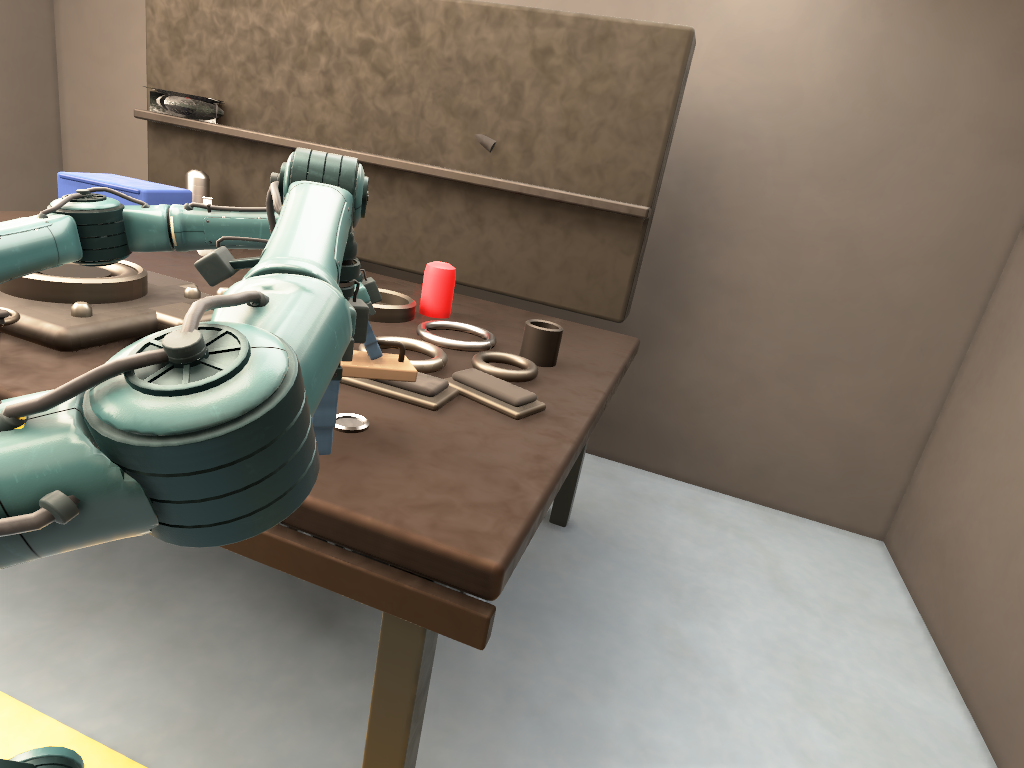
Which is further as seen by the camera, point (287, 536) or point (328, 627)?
point (328, 627)

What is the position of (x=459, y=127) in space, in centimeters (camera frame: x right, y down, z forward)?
(-19.1, -93.5, 222.1)

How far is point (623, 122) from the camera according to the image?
2047 millimetres

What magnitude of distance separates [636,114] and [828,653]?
6.089 ft

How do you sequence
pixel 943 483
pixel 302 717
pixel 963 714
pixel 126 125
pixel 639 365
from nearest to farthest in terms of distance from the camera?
1. pixel 302 717
2. pixel 963 714
3. pixel 943 483
4. pixel 639 365
5. pixel 126 125

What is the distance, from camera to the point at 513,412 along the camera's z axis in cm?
123.5

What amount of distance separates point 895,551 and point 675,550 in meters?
1.03

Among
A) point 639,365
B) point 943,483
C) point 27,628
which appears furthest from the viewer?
point 639,365

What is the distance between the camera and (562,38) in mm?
2038

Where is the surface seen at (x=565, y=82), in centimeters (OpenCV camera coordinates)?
(18.2, -102.4, 207.0)

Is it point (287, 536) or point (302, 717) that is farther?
point (302, 717)

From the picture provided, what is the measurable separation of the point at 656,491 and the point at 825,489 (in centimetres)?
75.5

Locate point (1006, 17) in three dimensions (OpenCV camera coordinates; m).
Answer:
(1.743, -1.292, 2.147)

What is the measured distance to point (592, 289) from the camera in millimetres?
2225

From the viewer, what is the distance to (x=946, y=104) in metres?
2.26

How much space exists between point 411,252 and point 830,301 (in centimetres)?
174.6

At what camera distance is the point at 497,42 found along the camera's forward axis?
6.904ft

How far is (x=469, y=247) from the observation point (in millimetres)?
2328

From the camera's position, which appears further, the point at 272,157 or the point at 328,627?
the point at 272,157

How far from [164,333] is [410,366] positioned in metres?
0.77

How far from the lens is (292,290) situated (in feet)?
1.09

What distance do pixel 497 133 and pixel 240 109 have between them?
111.3 cm

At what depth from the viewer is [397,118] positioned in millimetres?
2284
